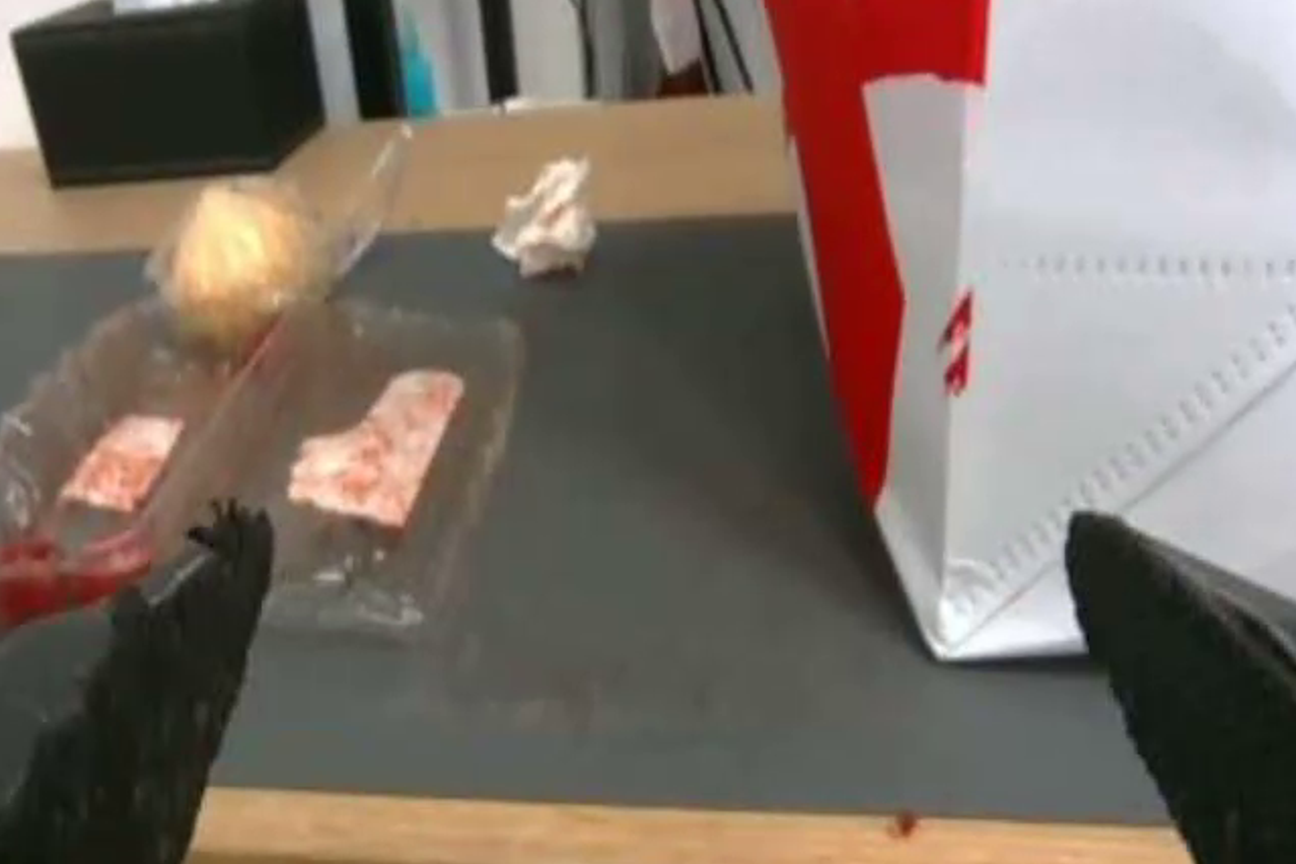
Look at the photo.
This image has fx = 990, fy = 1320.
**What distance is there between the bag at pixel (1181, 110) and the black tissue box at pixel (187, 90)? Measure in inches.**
Approximately 30.1 in.

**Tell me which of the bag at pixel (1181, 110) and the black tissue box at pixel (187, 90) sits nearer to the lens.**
The bag, by the look of it.

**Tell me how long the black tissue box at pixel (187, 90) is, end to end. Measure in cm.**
close to 23.1 cm

